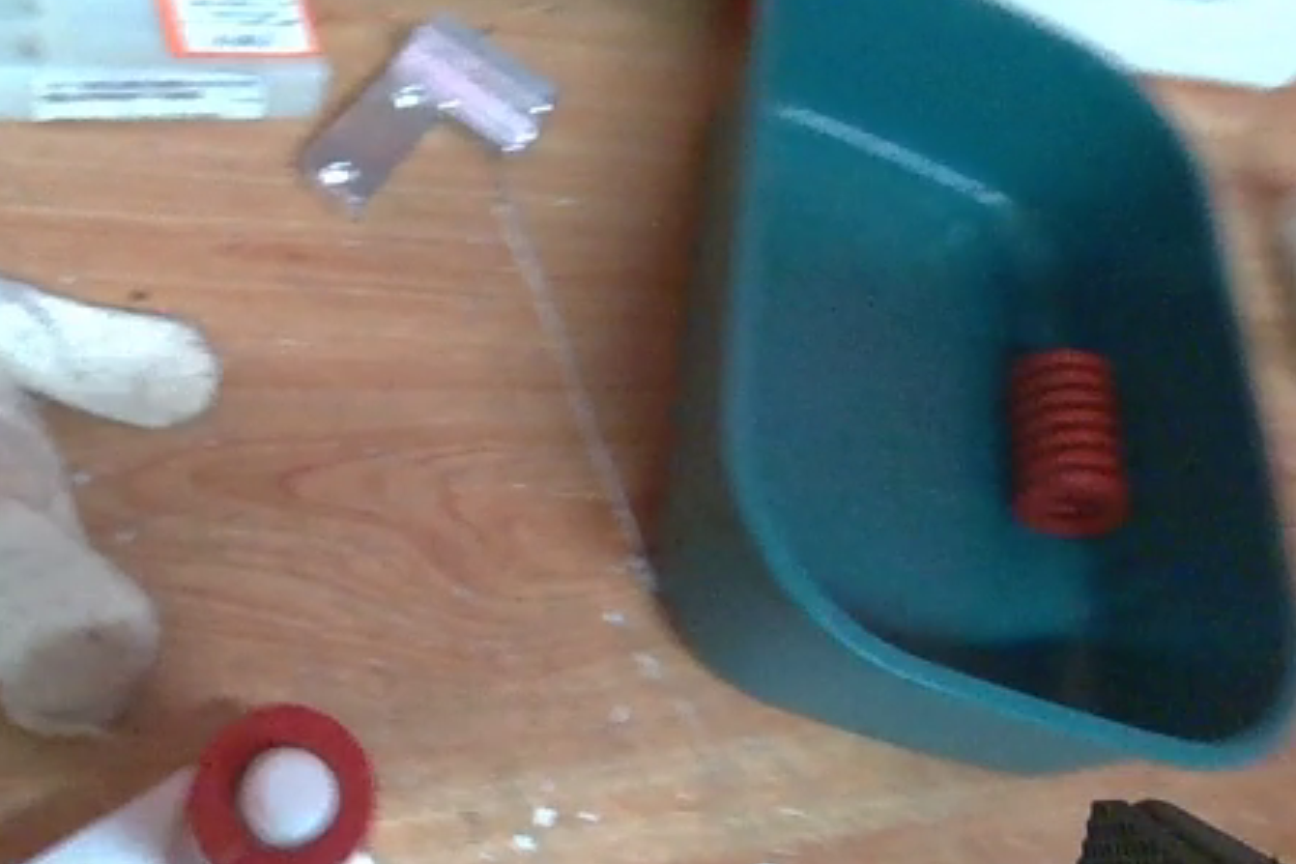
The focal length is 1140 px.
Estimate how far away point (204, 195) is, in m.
0.305
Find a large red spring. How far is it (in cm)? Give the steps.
Pixel: (1065, 404)
Opposite edges: (1065, 349), (1071, 537)
Span in pixels = sqrt((1071 - 1065)^2 + (537 - 349)^2) = 188 px
Physical span: about 5.9 cm
Depth = focal length * physical span / span in pixels = 1140 * 5.9 / 188 = 35.8 cm
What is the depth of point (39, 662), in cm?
21.8
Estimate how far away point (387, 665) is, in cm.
26.3
